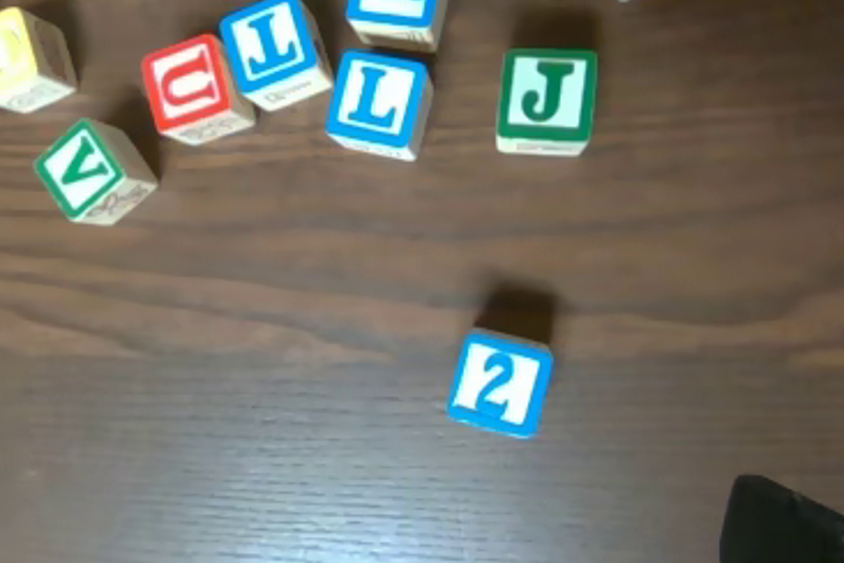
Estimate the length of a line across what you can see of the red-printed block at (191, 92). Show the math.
Real size ≈ 3.2 cm
Edge pixels: (150, 107), (228, 79)
Size in the image = √((228 − 150)² + (107 − 79)²) = 83 px
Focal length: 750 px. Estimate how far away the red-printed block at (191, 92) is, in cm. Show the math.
Distance from the camera = focal length × real size ÷ size in the image = 750 × 3.2 ÷ 83 = 28.9 cm
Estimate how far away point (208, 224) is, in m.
0.306
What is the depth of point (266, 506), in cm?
30.4
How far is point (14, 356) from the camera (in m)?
0.330
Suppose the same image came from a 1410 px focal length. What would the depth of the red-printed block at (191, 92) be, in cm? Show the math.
Distance from the camera = focal length × real size ÷ size in the image = 1410 × 3.2 ÷ 83 = 54.4 cm
